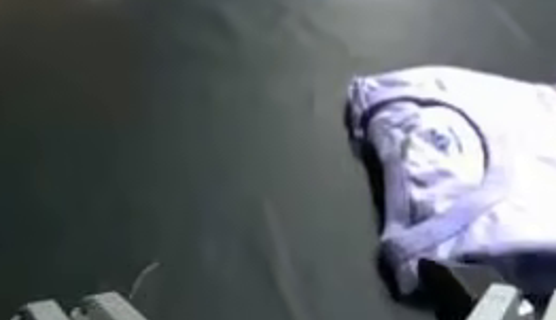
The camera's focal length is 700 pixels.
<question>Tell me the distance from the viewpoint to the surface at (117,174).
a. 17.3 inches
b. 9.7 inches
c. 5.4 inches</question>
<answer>a. 17.3 inches</answer>
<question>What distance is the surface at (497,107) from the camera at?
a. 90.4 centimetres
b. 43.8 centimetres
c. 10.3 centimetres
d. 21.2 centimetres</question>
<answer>b. 43.8 centimetres</answer>
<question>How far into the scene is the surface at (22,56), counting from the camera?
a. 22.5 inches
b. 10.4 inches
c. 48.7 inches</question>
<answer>a. 22.5 inches</answer>
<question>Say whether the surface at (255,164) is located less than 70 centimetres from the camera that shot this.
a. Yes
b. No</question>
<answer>a. Yes</answer>
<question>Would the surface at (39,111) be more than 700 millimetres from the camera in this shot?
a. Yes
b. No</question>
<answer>b. No</answer>
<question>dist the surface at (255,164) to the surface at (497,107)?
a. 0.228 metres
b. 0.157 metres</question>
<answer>b. 0.157 metres</answer>
